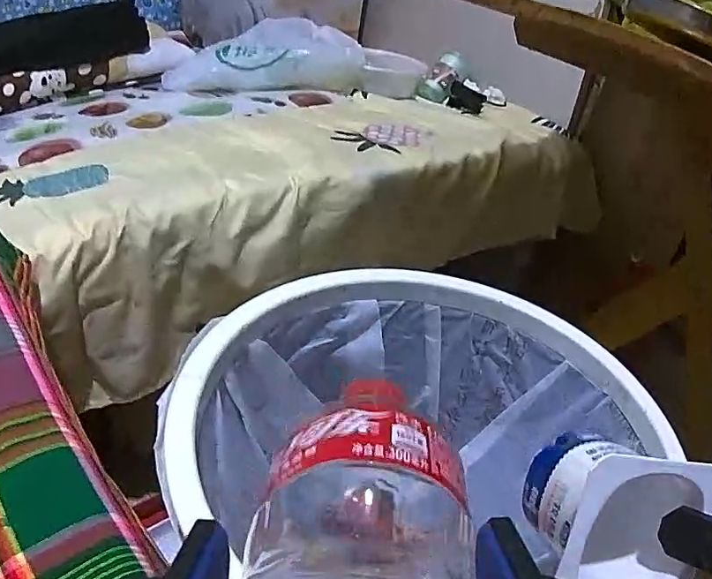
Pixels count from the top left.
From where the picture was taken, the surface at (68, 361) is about 49.1 centimeters away.
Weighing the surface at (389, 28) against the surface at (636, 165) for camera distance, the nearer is the surface at (636, 165).
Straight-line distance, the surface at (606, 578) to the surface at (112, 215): 50.9 centimeters.
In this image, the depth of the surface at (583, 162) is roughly 99.7 centimeters.
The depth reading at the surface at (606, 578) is 15.3 centimeters.
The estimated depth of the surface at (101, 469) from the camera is 19.1 centimeters.
